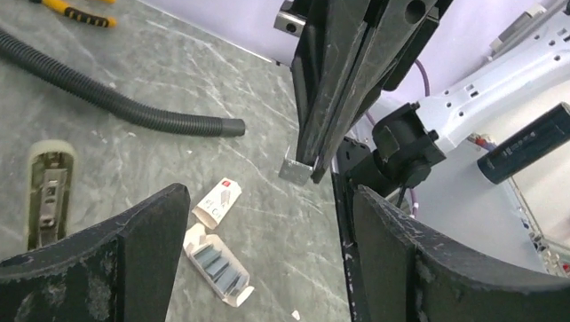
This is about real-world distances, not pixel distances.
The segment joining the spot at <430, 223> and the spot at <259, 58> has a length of 15.6 inches.
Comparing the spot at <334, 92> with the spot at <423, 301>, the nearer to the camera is the spot at <423, 301>.
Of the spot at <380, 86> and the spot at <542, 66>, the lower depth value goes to the spot at <380, 86>.
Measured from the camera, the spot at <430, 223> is 24.8 inches away.
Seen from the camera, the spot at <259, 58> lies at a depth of 25.9 inches.
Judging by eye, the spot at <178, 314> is 13.5 inches from the camera.
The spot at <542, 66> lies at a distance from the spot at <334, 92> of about 14.3 inches.
